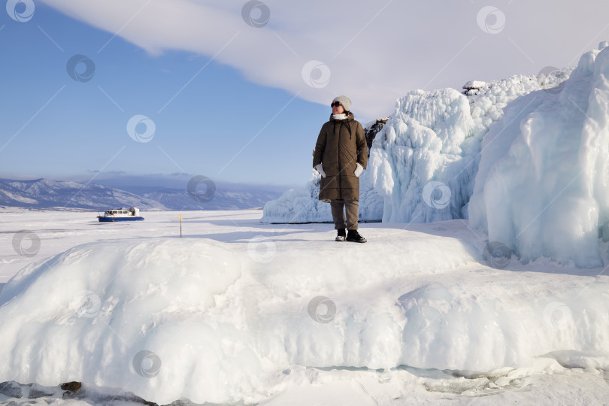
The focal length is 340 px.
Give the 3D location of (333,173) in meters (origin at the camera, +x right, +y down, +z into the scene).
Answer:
(0.41, -0.42, 4.81)

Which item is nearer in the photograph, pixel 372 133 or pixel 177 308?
pixel 177 308

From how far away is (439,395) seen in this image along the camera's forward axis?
2.50 meters

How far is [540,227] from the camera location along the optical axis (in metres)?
4.67

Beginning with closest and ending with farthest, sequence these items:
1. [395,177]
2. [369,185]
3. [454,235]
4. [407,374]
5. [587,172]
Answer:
1. [407,374]
2. [587,172]
3. [454,235]
4. [395,177]
5. [369,185]

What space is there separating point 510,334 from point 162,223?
96.4 ft

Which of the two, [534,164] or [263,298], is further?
[534,164]

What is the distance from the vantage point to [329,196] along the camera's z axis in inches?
189

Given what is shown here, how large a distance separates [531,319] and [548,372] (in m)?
0.43

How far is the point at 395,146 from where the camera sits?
47.6 ft

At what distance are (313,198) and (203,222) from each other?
37.2ft

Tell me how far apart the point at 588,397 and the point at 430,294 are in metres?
1.25

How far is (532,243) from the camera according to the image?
15.4ft

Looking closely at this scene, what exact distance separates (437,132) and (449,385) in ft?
43.2

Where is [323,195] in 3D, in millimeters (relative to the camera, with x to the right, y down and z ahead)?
(273, -112, 4840)

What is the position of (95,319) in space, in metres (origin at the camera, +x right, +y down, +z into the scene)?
(-1.75, 0.98, 2.84)

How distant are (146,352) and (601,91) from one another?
6.07 m

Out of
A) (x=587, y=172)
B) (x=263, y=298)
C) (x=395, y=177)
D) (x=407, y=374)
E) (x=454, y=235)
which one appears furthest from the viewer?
(x=395, y=177)

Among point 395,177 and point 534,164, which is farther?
point 395,177

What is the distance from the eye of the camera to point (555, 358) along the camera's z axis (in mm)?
2920

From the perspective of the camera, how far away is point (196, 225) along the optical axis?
2370cm

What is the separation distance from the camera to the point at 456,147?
1388 centimetres

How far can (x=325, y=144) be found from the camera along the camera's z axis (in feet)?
16.3
